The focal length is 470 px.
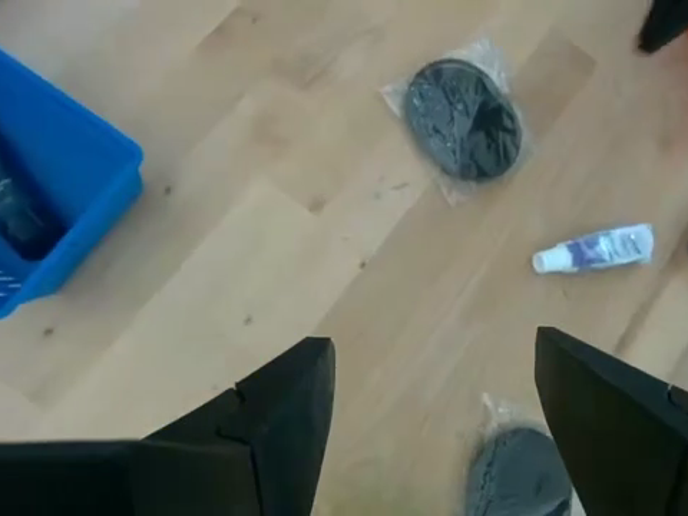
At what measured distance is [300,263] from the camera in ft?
1.049

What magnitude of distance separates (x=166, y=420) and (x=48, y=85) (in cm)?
20.2

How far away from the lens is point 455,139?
1.092ft

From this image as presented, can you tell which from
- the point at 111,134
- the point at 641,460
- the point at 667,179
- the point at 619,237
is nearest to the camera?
the point at 641,460

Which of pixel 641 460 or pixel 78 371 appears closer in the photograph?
pixel 641 460

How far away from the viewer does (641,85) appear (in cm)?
36.7

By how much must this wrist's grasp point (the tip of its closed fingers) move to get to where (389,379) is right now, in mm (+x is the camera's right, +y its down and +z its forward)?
(10, 62, 205)

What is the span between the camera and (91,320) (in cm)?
30.4

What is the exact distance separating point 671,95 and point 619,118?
58 millimetres

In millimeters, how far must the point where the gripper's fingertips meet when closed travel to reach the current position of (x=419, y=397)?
220

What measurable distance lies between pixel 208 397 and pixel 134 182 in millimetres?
140

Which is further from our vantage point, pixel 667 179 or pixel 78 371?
pixel 667 179

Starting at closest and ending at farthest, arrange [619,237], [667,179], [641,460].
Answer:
[641,460]
[619,237]
[667,179]

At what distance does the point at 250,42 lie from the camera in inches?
13.43

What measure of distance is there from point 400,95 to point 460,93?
0.146 ft

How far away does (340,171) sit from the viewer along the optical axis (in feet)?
1.090

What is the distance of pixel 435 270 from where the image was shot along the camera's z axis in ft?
1.073

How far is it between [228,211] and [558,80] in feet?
0.907

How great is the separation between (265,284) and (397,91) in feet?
0.565

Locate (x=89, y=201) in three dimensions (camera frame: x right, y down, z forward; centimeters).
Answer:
(-15.8, -3.5, 30.6)

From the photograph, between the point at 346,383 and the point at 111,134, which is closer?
the point at 111,134

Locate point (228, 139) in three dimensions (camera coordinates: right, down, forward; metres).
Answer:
(-0.078, -0.081, 0.329)

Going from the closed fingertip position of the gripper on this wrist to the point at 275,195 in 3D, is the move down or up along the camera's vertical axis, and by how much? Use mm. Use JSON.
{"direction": "up", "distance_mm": 63}

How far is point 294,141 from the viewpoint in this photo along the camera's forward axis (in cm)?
33.3

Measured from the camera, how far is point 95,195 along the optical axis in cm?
30.7

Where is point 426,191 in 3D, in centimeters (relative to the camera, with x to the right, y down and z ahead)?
(6.1, -4.9, 33.6)

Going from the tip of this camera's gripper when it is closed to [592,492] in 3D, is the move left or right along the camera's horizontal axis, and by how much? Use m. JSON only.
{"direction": "right", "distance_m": 0.022}
